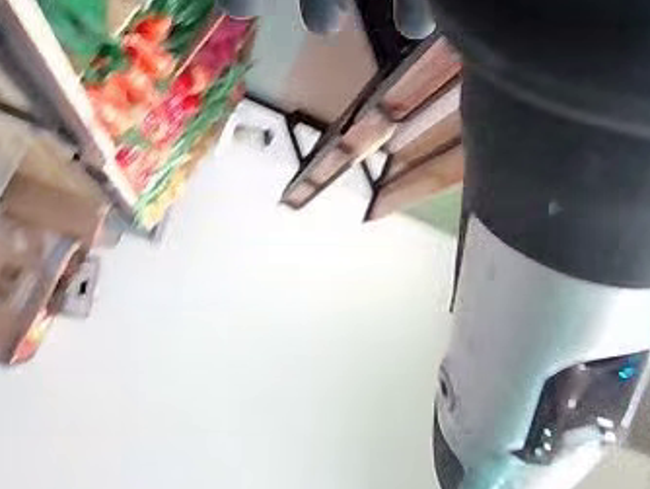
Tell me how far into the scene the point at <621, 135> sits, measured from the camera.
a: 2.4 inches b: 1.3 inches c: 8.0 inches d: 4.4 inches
a
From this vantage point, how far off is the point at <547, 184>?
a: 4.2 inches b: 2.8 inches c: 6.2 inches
b
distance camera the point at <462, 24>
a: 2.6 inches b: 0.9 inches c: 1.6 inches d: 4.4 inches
a
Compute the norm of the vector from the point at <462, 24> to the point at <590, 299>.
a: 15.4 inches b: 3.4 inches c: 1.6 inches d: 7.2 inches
c
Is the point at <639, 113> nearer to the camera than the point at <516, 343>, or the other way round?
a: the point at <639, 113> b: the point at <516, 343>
a
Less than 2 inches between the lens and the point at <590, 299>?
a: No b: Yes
a
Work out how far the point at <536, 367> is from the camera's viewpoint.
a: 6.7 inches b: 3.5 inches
b
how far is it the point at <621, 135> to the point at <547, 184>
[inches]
0.5 inches
